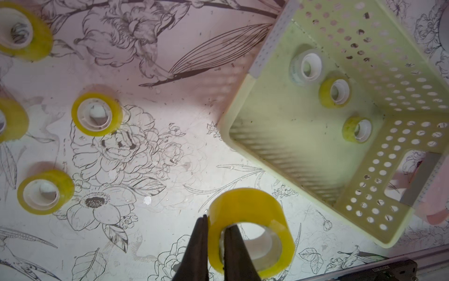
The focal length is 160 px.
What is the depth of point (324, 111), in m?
0.26
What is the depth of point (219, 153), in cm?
23.6
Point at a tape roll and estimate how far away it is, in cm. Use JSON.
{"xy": [97, 114], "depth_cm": 19.8}
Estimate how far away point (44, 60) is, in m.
0.18
